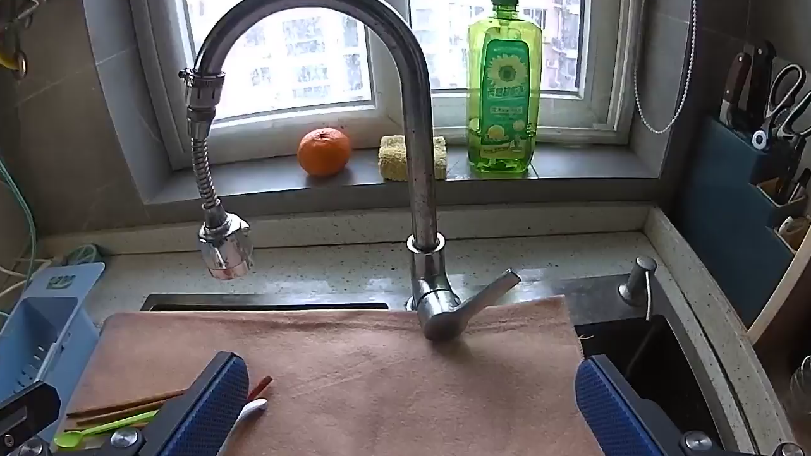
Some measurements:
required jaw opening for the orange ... 7 cm
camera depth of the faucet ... 32 cm
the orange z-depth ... 49 cm
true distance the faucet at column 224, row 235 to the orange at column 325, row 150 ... 21 cm
